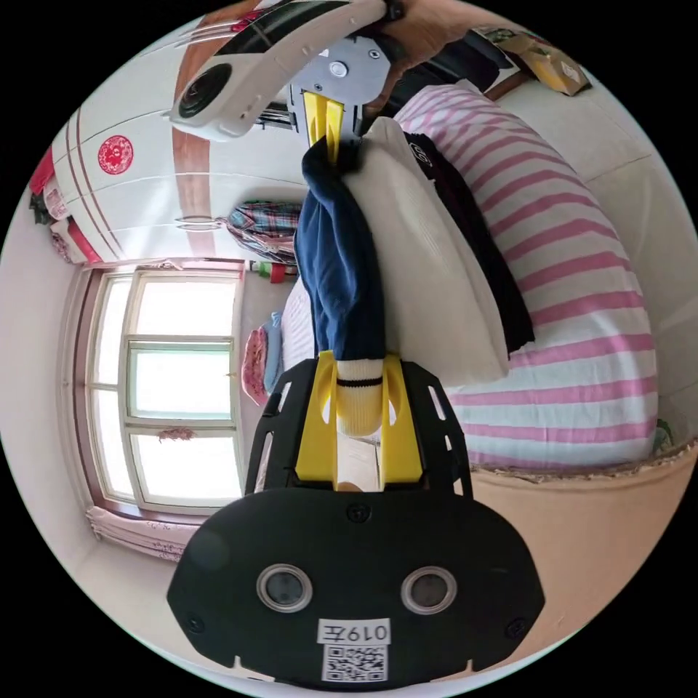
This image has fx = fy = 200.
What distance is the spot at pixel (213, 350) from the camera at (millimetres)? Roughly 2125 mm.
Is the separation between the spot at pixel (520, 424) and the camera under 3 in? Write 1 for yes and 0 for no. 0
